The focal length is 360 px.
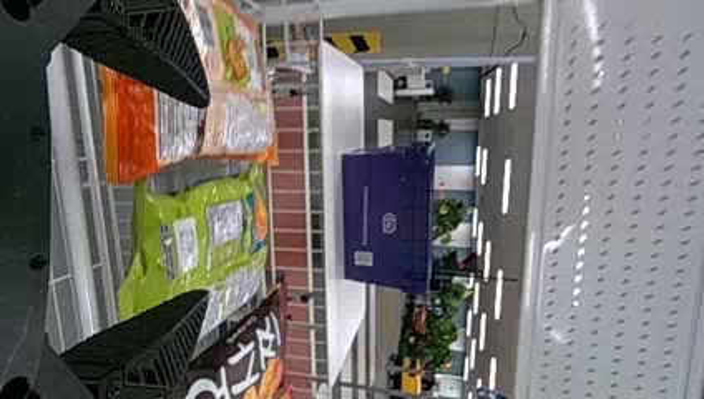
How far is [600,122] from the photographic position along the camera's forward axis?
1.247ft

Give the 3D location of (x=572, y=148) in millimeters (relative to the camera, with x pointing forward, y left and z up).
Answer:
(391, -240, 54)

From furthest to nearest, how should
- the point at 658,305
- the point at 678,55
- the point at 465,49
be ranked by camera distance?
1. the point at 465,49
2. the point at 658,305
3. the point at 678,55

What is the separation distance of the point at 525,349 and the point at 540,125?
0.913ft

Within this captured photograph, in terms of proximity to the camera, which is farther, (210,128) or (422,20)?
(422,20)

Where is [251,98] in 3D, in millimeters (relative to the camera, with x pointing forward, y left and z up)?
(352, 99, 97)

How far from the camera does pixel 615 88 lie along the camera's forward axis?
0.37 metres

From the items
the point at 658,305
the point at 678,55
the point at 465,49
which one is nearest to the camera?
the point at 678,55

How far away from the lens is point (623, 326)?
418 millimetres

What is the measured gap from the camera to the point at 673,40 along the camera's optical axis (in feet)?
1.16

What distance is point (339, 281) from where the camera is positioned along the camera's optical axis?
1.35m

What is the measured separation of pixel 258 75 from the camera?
1.207 ft

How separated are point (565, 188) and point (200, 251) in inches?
15.10

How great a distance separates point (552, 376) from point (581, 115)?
32.1 cm

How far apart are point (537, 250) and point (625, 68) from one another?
212mm

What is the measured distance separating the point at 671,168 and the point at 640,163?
30 mm

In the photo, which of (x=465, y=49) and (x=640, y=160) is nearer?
(x=640, y=160)

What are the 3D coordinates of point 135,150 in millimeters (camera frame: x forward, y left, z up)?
(244, 148, 33)

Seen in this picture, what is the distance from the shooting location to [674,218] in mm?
382

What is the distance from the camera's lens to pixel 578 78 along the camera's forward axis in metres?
0.38

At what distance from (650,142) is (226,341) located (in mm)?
487

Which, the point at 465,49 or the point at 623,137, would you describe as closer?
the point at 623,137

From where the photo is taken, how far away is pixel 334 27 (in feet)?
6.71
